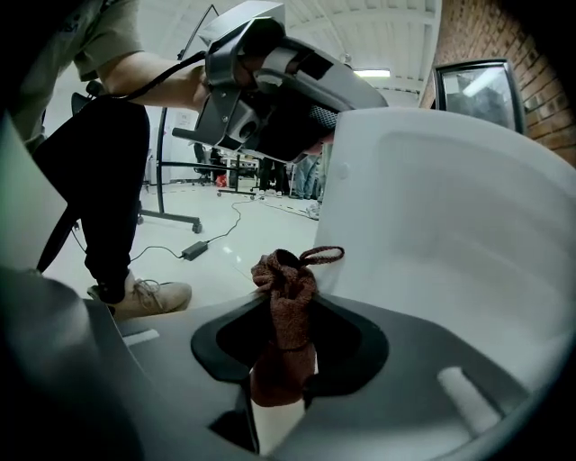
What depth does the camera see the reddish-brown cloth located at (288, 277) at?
The reddish-brown cloth located at (288, 277) lies at roughly 9.9 cm from the camera.
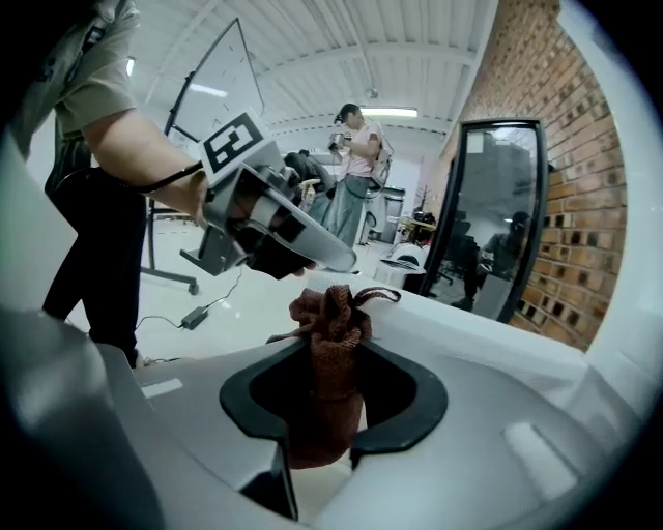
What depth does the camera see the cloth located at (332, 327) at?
The cloth located at (332, 327) lies at roughly 9.8 cm from the camera.
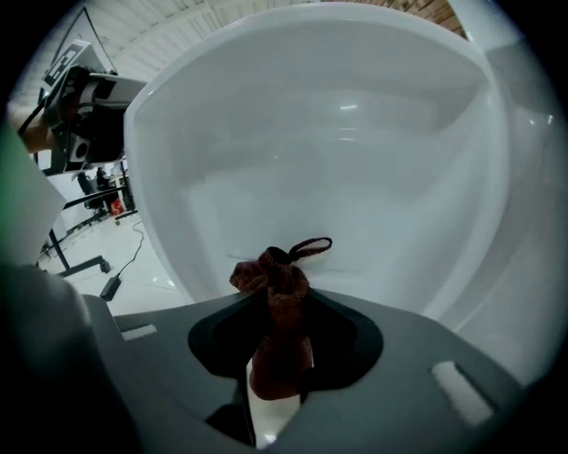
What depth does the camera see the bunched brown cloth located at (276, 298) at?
The bunched brown cloth located at (276, 298) lies at roughly 8.9 cm from the camera.
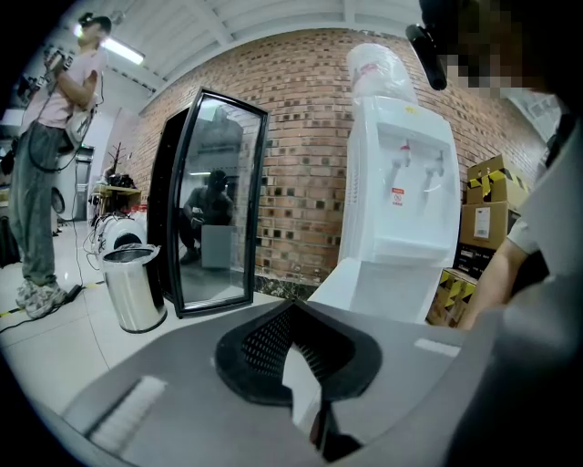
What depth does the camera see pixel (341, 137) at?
Pixel (341, 137) lies at roughly 65.4 cm from the camera.
